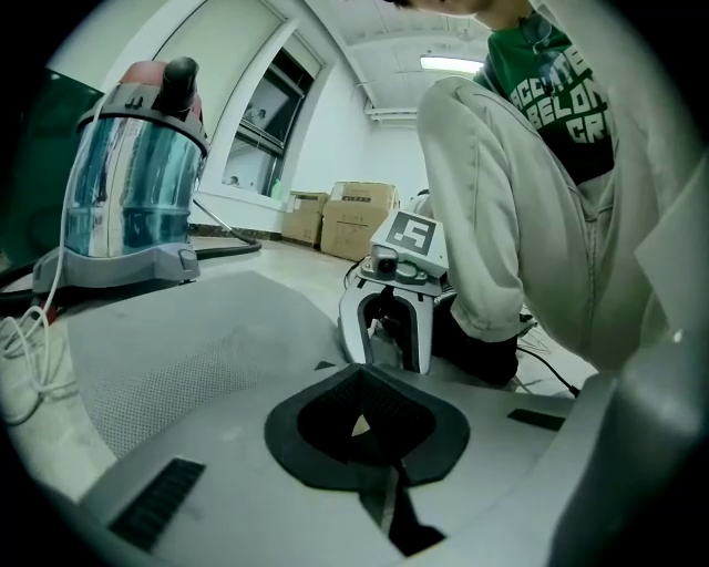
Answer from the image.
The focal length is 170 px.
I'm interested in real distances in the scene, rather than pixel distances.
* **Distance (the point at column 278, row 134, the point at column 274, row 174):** 47 cm
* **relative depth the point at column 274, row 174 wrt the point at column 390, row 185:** 46 cm
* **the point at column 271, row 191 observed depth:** 163 cm
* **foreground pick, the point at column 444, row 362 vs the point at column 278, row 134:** the point at column 444, row 362
